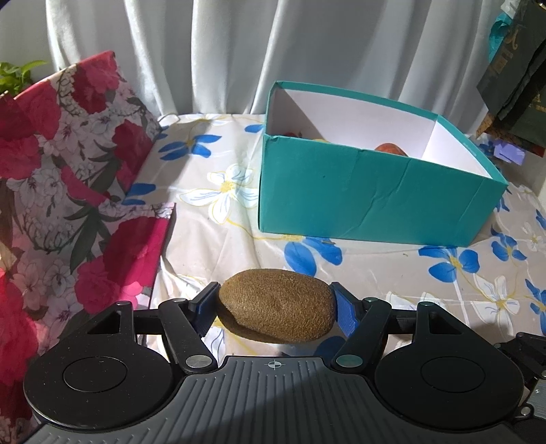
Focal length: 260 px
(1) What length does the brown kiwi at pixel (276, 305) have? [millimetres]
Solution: 60 millimetres
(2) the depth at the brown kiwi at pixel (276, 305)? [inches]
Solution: 4.6 inches
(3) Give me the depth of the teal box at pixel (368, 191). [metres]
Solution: 0.222 metres
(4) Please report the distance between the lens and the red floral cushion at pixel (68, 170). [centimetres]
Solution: 22.1 centimetres
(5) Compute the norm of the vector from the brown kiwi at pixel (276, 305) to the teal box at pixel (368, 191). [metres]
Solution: 0.152 metres
